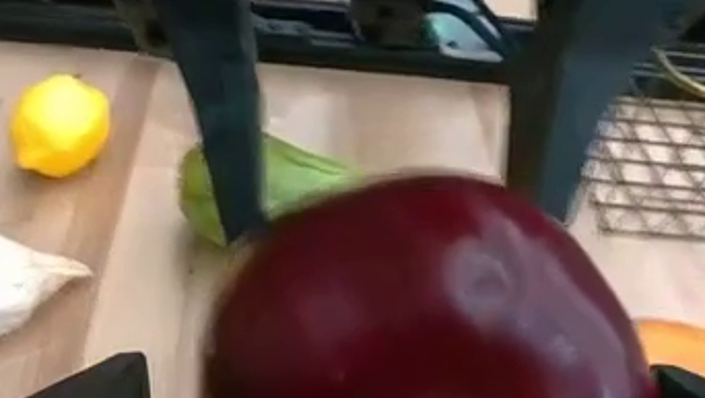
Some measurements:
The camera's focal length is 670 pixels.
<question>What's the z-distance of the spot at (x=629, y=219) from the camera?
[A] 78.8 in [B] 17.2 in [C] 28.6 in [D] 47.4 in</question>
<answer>B</answer>
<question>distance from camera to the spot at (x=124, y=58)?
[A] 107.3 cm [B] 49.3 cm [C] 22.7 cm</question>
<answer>B</answer>
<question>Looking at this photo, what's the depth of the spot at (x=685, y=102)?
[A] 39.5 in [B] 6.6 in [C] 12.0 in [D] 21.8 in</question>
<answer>D</answer>
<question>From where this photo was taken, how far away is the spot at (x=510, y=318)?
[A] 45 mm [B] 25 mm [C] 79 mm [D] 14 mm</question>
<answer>C</answer>
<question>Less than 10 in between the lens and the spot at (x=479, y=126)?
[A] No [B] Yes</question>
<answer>A</answer>
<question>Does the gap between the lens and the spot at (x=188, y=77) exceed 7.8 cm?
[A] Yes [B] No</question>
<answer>A</answer>
